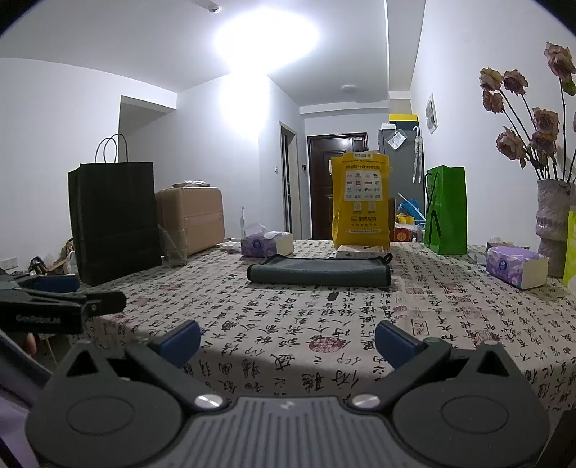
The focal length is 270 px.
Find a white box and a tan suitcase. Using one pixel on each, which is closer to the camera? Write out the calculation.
White box: at (345, 251), depth ≈ 72.4 cm
Tan suitcase: at (194, 210), depth ≈ 86.8 cm
Compare the depths: 72.4 < 86.8
Answer: white box
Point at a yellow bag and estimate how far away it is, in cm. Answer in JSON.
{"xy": [359, 174], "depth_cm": 75.7}
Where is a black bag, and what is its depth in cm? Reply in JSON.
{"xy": [112, 202], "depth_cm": 60.1}
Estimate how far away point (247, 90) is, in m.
2.958
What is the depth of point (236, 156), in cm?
316.6
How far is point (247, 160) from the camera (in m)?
3.136
